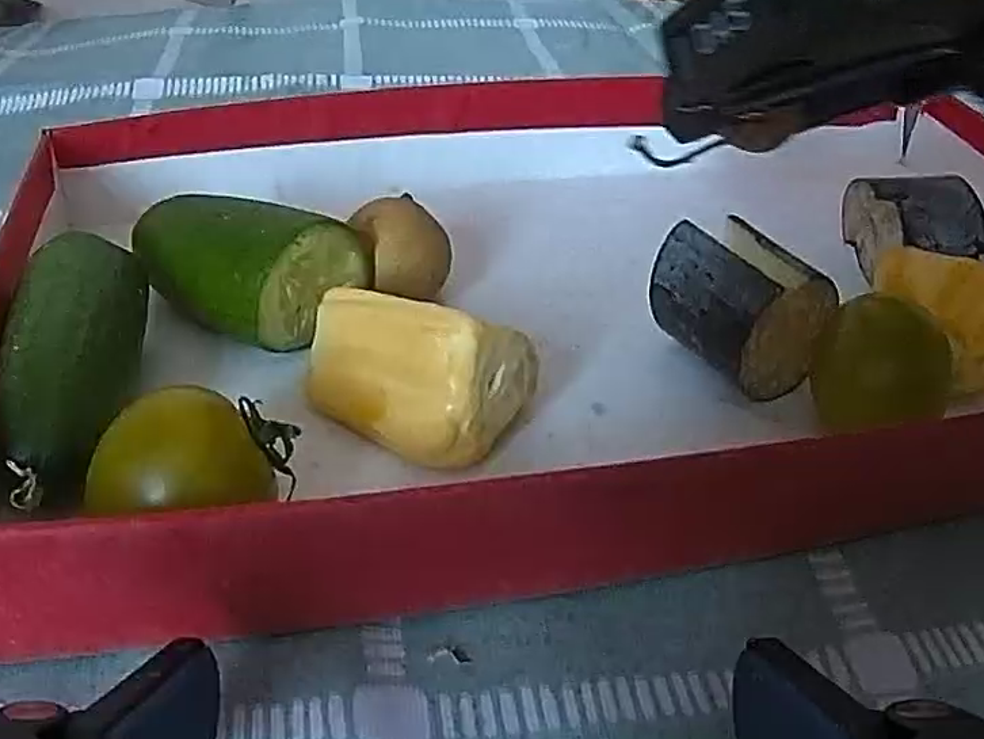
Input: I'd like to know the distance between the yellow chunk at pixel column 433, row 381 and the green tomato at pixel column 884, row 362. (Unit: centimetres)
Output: Around 9.8 centimetres.
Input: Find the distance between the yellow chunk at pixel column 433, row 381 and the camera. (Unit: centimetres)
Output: Around 20.1 centimetres.
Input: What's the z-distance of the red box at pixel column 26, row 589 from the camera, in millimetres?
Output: Around 155 millimetres.
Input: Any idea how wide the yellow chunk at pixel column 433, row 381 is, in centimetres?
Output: Around 3.1 centimetres.
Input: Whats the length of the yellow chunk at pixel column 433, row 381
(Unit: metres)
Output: Around 0.048 metres.
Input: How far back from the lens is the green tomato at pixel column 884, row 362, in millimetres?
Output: Around 208 millimetres.
